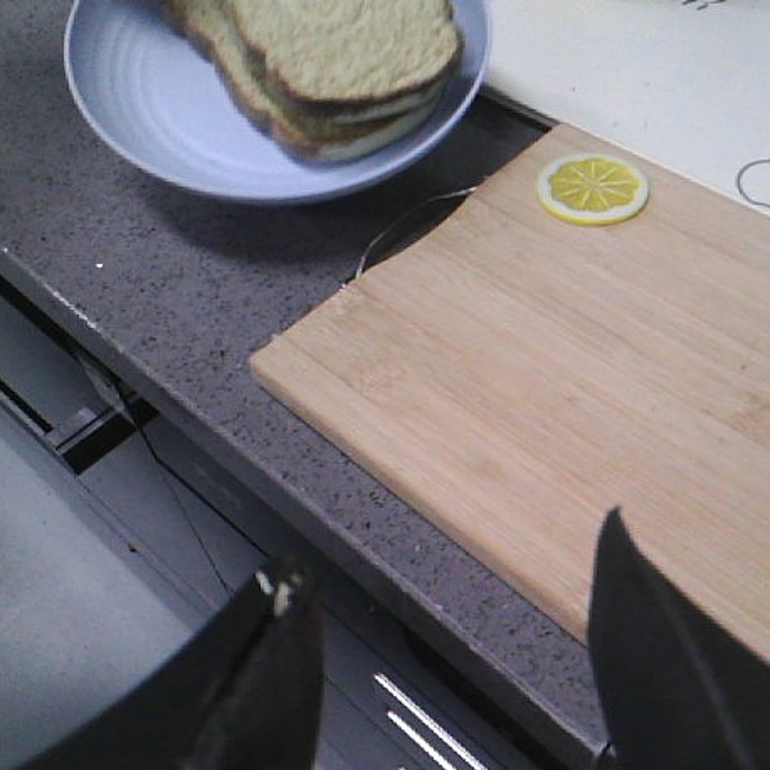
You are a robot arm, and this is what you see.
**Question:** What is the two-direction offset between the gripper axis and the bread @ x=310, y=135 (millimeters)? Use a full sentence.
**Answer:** The gripper should go 70 mm to the left and 41 mm up.

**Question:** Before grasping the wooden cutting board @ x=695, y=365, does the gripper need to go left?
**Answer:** Nope

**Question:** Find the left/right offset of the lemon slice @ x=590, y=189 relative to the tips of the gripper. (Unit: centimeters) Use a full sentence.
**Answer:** Laterally, the lemon slice @ x=590, y=189 lies away from the gripper tips by 7.7 cm to the right.

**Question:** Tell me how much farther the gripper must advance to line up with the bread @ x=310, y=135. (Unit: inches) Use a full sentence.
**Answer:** Measured along the approach axis, the fingertips are short of the bread @ x=310, y=135 by 13.8 in.

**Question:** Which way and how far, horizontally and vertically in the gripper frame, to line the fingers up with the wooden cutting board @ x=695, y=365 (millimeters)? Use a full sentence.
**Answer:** Move the gripper 110 mm to the right and 49 mm down.

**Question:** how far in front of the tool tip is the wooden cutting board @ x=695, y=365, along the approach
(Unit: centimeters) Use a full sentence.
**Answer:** Counting only the direction the gripper points, the wooden cutting board @ x=695, y=365 is ahead of the jaw tips by 24.7 cm.

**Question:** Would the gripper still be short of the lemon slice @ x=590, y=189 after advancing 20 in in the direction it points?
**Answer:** Nope

